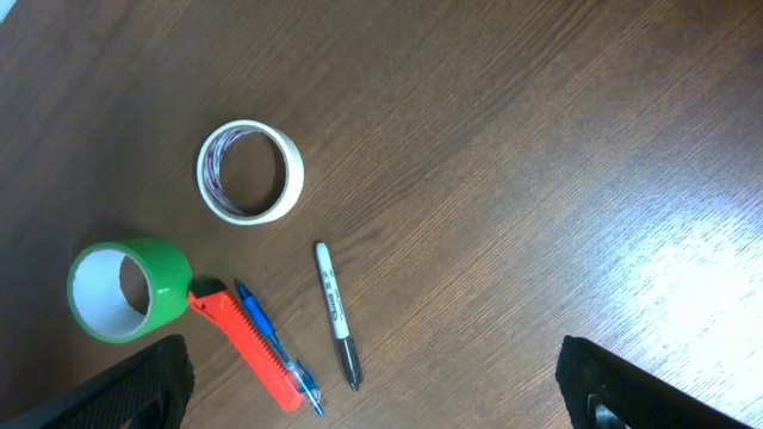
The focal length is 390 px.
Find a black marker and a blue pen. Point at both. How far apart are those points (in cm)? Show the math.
Black marker: pixel (348, 353), depth ≈ 34.5 cm
Blue pen: pixel (308, 386), depth ≈ 35.8 cm
Difference in the image plane ≈ 5.3 cm
Depth difference = 35.8 − 34.5 = 1.3 cm
Straight-line distance = √(difference in the image plane² + depth difference²) = √(5.3² + 1.3²) = 5.5 cm
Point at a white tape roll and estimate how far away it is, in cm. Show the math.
Pixel: (236, 129)
Opposite edges: (197, 172), (303, 172)
Apparent span = 303 − 197 = 106 px
Actual span ≈ 9.4 cm
Depth = focal length × actual span / apparent span = 390 × 9.4 / 106 = 34.6 cm
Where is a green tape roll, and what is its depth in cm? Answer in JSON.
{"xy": [110, 319], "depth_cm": 35.8}
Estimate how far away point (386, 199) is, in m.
0.341
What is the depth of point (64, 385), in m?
0.406
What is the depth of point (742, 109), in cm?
29.4
